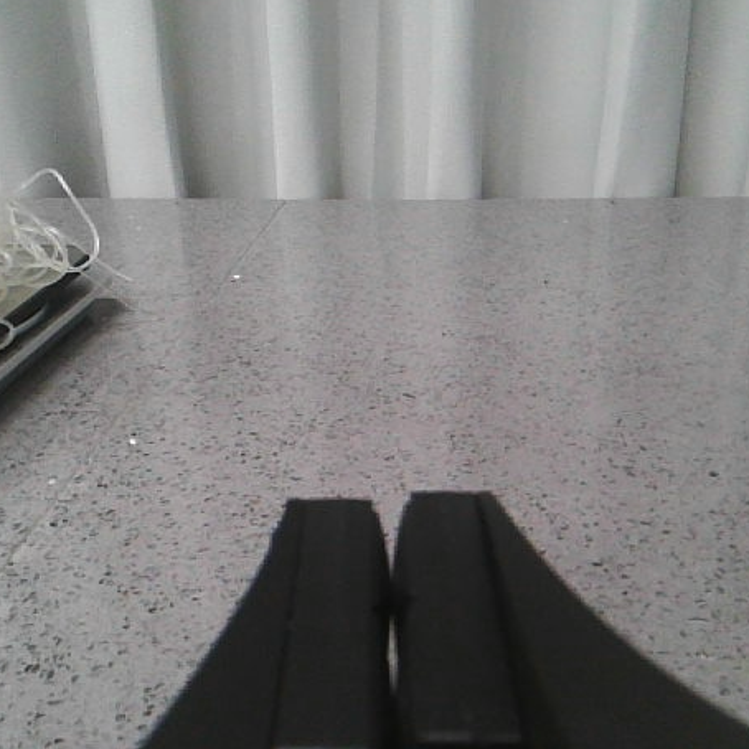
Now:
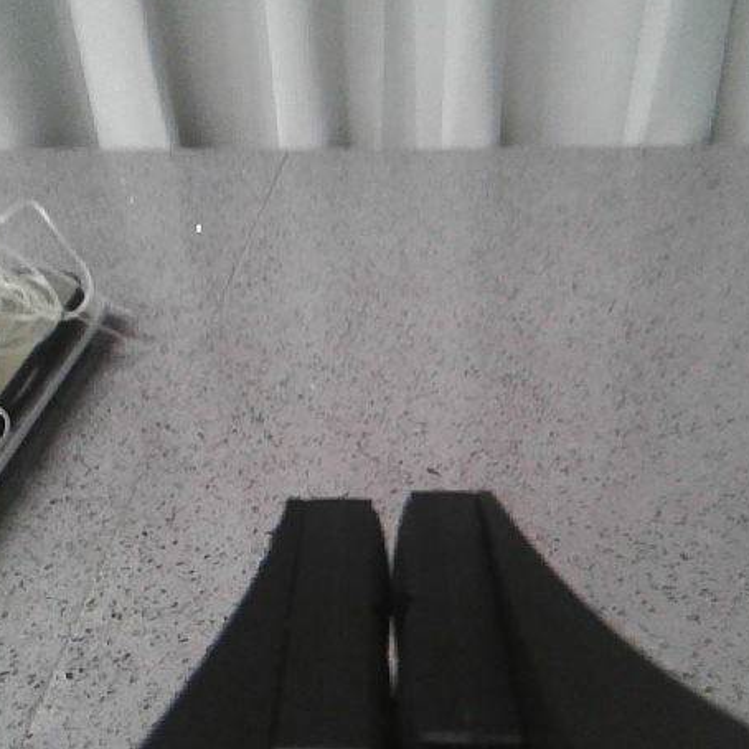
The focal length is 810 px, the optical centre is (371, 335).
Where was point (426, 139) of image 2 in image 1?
[413, 194]
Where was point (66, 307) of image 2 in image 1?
[73, 265]
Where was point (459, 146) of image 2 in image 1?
[443, 197]
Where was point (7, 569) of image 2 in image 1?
[0, 456]
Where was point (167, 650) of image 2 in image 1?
[149, 508]
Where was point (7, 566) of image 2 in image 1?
[0, 454]
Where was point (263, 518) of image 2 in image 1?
[247, 425]
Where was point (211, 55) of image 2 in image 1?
[220, 116]
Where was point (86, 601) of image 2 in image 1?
[74, 477]
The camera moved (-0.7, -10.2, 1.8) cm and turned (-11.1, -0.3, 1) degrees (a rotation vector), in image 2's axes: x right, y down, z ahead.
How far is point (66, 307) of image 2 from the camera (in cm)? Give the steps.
Match in image 1: (73, 265)
Lens distortion: small
Corrected for the turn = (73, 265) rotated by (11.1, 0.3, -1) degrees = (65, 108)
Disparity in y = 108 - 307 = -199 px
Pixels from centre = 108 - 335 = -227 px
Depth = (focal length * move down - pixels from centre * move ahead) / disparity = (810 * (-10.2) - (-227) * 1.8) / (-199) = (-8262 - (-408.6)) / (-199) = -7853.4 / (-199) = 39.5 cm
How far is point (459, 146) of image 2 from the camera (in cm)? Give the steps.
Match in image 1: (443, 197)
Lens distortion: small
Corrected for the turn = (443, 197) rotated by (11.1, 0.3, -1) degrees = (447, 26)
Disparity in y = 26 - 146 = -120 px
Pixels from centre = 26 - 335 = -309 px
Depth = (focal length * move down - pixels from centre * move ahead) / disparity = (810 * (-10.2) - (-309) * 1.8) / (-120) = (-8262 - (-556.2)) / (-120) = -7705.8 / (-120) = 64.2 cm
